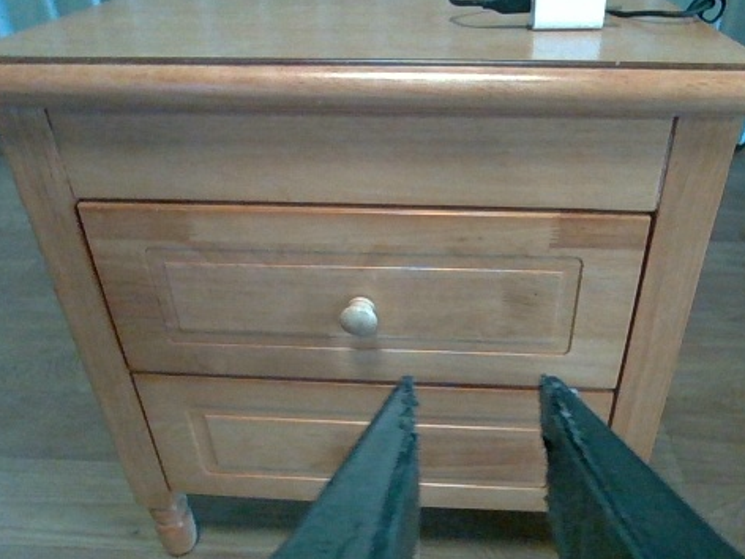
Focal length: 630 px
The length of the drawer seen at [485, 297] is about 37 cm.
